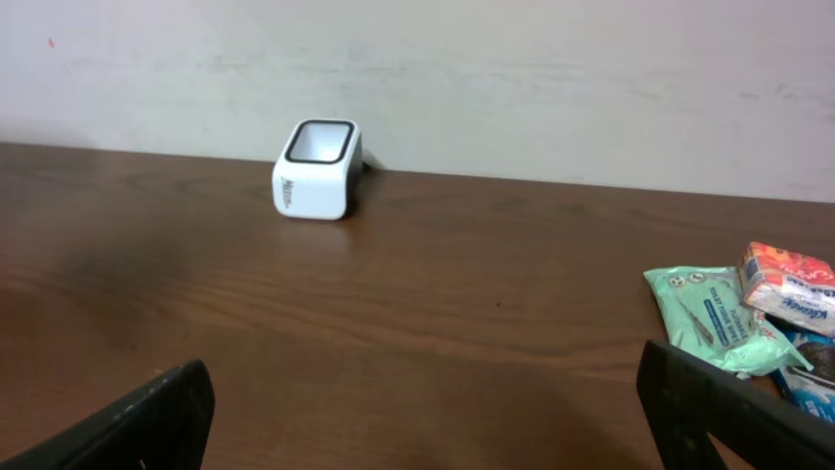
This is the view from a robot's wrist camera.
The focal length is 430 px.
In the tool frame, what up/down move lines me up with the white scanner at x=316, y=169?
Down by 6.0 centimetres.

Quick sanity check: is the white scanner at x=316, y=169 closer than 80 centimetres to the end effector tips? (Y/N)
Y.

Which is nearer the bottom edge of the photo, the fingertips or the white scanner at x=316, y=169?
The fingertips.

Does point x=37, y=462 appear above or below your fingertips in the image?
Below.

